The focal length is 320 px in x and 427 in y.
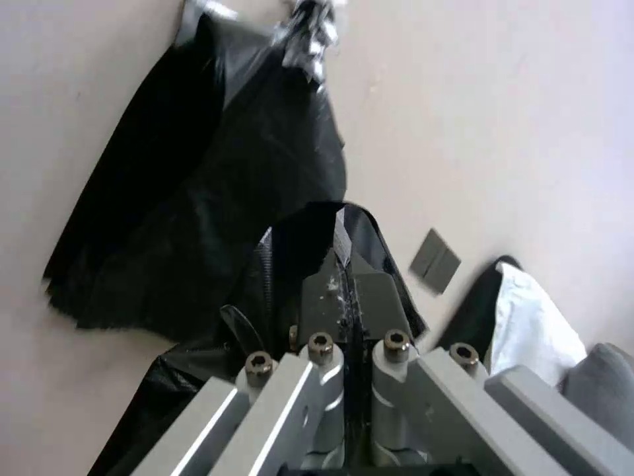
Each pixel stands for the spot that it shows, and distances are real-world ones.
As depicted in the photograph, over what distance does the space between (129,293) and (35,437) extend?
264 mm

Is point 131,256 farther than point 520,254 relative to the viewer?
No

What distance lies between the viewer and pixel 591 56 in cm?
70.0

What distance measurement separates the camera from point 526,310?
31.46 inches

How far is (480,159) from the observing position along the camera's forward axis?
66.9 centimetres

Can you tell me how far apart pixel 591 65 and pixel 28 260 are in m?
1.063

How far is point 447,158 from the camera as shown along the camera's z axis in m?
0.630

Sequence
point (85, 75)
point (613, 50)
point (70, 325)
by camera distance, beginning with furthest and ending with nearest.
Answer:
1. point (613, 50)
2. point (70, 325)
3. point (85, 75)

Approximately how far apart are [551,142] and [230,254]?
0.752 metres

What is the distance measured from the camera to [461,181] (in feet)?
2.195

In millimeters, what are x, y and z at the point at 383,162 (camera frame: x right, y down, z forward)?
(117, -107, 571)

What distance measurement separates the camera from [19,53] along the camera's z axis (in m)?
0.319

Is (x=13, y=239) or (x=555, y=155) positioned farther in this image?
(x=555, y=155)

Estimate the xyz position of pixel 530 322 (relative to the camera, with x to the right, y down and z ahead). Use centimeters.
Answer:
(53.0, 14.8, 79.6)

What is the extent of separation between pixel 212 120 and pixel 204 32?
73 mm

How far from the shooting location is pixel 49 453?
50.1cm

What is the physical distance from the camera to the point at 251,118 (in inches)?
16.22

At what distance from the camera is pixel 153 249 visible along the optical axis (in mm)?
404

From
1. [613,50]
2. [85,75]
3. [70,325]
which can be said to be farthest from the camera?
[613,50]

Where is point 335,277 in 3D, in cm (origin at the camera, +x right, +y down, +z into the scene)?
(0.8, 1.1, 13.7)

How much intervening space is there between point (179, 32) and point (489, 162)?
24.24 inches

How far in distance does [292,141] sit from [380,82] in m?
0.180

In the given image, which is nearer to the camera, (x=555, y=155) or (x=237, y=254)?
(x=237, y=254)
